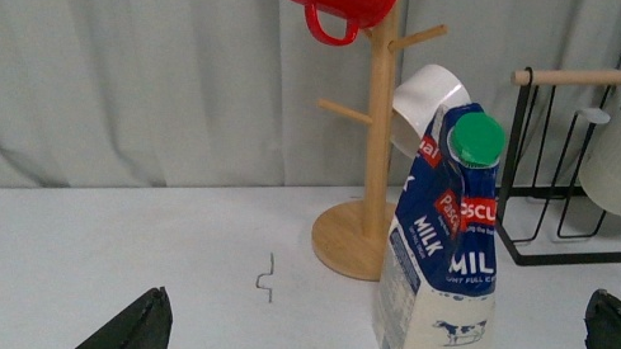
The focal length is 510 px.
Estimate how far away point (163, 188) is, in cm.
62.1
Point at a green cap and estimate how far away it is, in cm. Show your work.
Pixel: (476, 137)
Edge pixels: (454, 128), (500, 151)
Apparent size = √((500 − 454)² + (151 − 128)²) = 51 px
Actual size ≈ 2.8 cm
Distance = focal length × actual size / apparent size = 510 × 2.8 / 51 = 28.0 cm
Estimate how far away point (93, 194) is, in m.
0.610
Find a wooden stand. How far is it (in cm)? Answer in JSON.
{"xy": [349, 235], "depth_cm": 51.3}
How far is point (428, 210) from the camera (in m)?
0.343
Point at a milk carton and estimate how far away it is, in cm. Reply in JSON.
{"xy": [433, 306], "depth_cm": 31.5}
